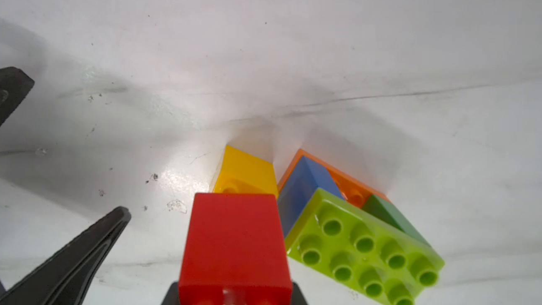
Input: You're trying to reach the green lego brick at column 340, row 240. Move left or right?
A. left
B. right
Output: B. right
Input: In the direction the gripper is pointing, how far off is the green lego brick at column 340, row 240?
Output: 1 inch
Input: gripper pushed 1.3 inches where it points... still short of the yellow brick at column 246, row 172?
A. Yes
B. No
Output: A. Yes
